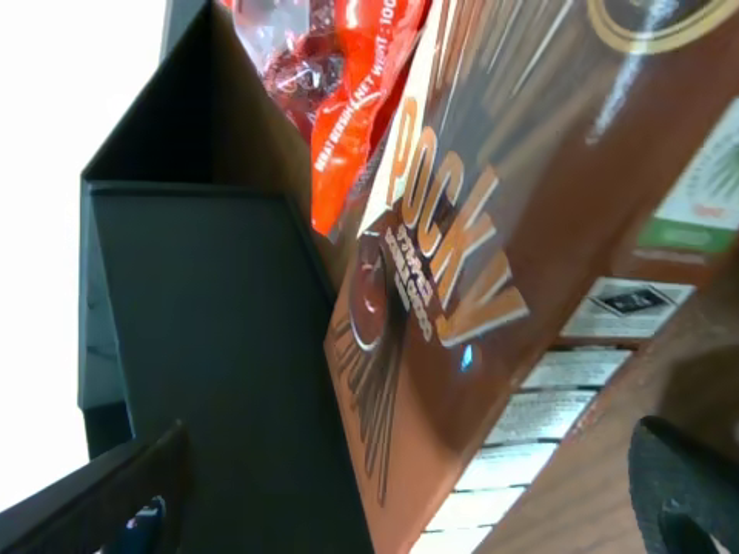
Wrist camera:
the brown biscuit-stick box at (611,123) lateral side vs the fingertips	right
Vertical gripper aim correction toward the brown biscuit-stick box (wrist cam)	up
